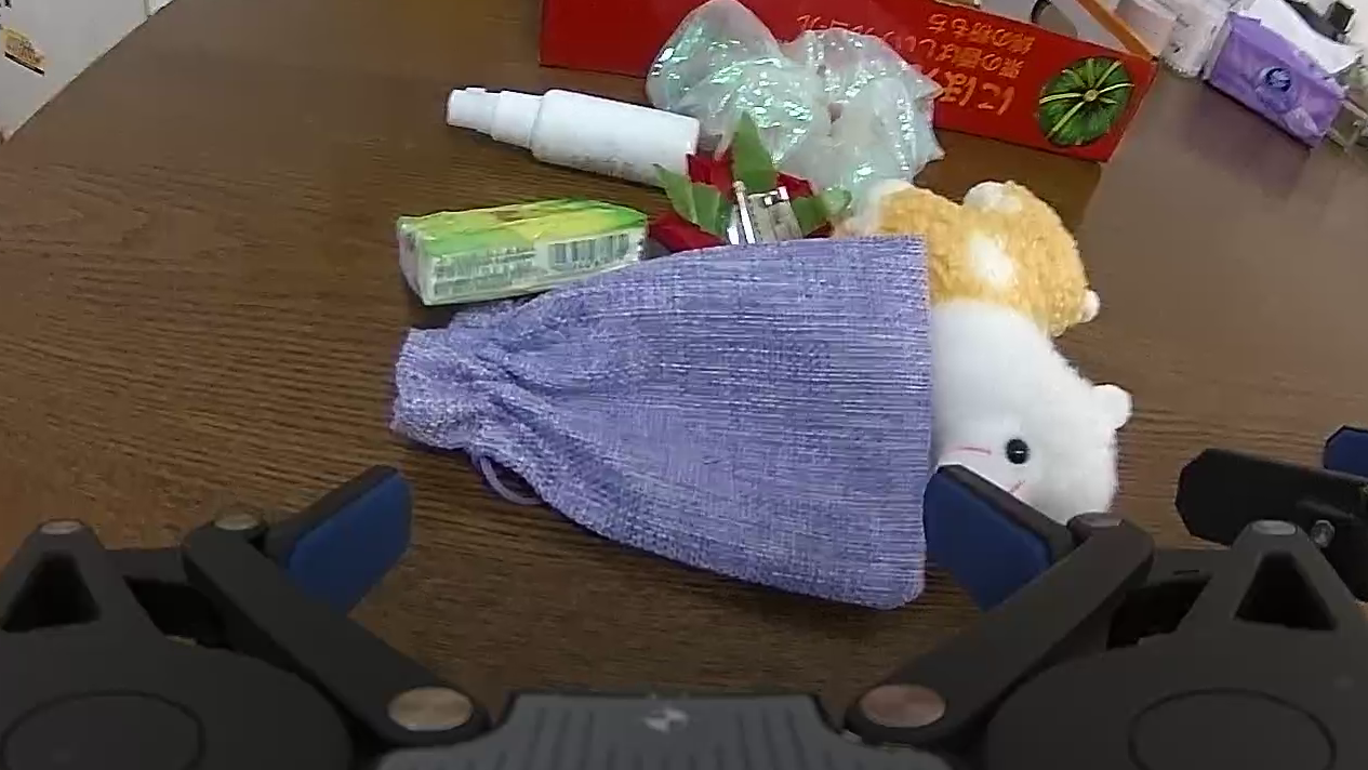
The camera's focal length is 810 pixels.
max dimension of the purple drawstring pouch at pixel (727,409):
5.2 inches
the purple drawstring pouch at pixel (727,409) / the green tissue pack at pixel (487,253) distance:
3.0 inches
the purple drawstring pouch at pixel (727,409) span across:
2.9 inches
